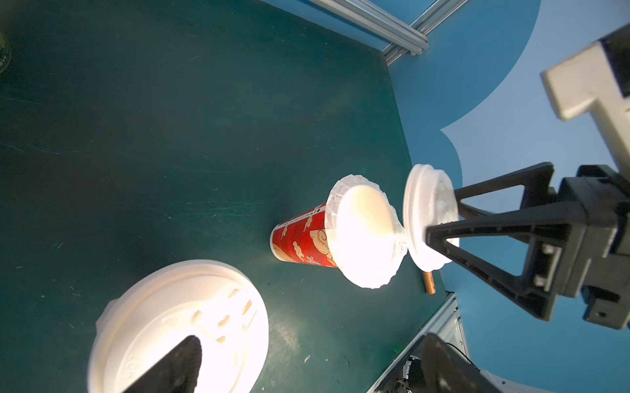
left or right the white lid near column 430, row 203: right
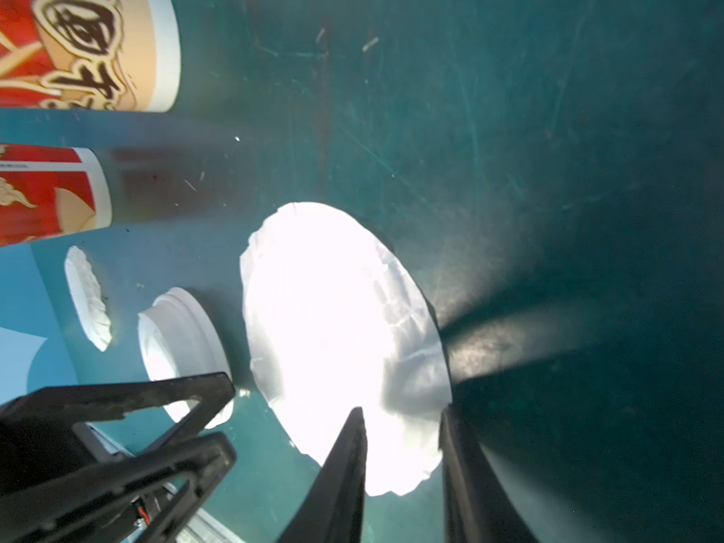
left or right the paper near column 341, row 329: left
